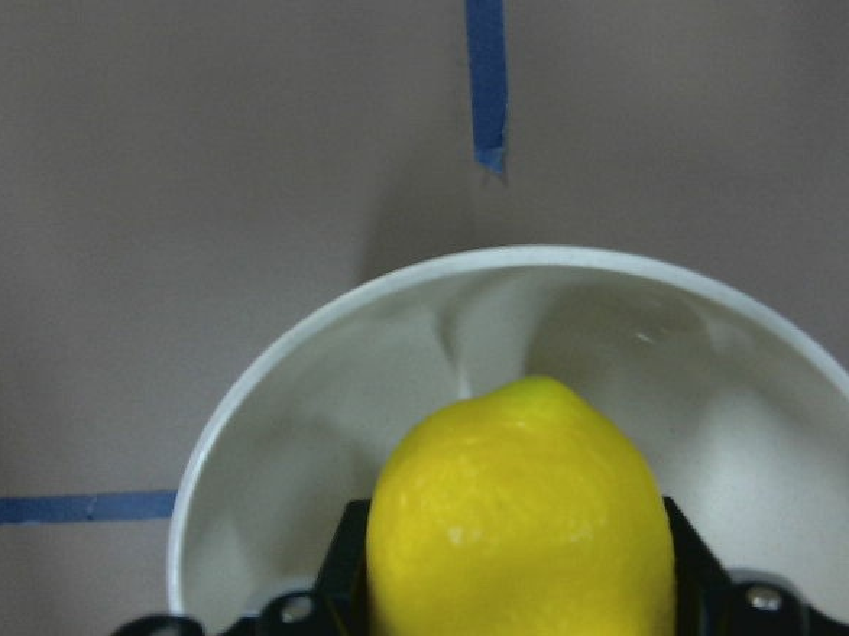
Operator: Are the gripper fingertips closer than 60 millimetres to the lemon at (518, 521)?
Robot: yes
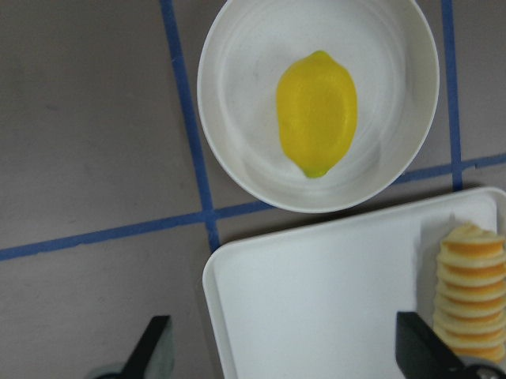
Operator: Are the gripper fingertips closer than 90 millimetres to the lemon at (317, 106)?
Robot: no
